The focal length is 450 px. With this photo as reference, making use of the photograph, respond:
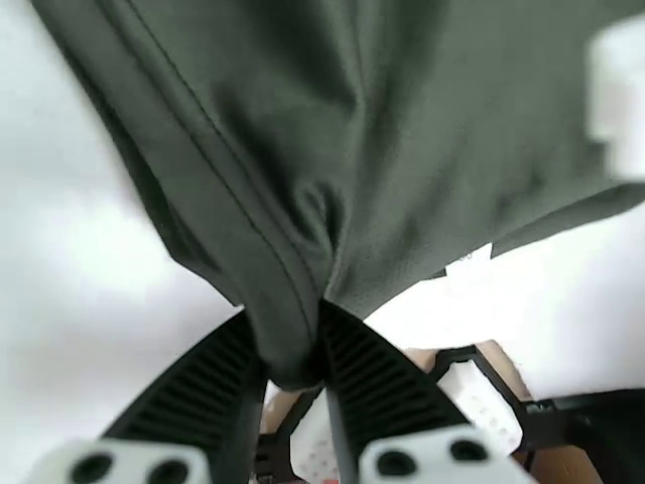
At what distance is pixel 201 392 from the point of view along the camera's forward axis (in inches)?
3.61

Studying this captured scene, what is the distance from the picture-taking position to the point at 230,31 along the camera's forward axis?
116 mm

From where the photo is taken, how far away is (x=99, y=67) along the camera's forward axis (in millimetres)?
117

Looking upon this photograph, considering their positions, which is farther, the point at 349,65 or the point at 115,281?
the point at 115,281

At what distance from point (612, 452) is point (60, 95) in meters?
0.261

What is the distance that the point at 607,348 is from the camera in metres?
0.198

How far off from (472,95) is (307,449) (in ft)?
0.546

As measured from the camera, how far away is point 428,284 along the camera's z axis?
172 millimetres

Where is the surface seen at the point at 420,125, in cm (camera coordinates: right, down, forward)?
(2.9, -3.3, 13.2)

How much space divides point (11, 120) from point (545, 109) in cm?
15.4

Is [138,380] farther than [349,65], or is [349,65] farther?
[138,380]

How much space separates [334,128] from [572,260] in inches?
4.16

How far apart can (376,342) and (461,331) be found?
92 mm

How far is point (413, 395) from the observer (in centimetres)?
9.0

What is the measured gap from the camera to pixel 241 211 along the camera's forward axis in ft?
0.406

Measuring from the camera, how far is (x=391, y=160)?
0.136 meters

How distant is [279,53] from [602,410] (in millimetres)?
218

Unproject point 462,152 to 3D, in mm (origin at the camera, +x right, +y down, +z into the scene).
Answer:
(43, -27, 139)

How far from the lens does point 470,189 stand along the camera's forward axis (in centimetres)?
14.4

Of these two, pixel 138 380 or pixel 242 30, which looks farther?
pixel 138 380

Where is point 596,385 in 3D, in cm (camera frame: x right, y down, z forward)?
(12.8, 6.7, 21.3)
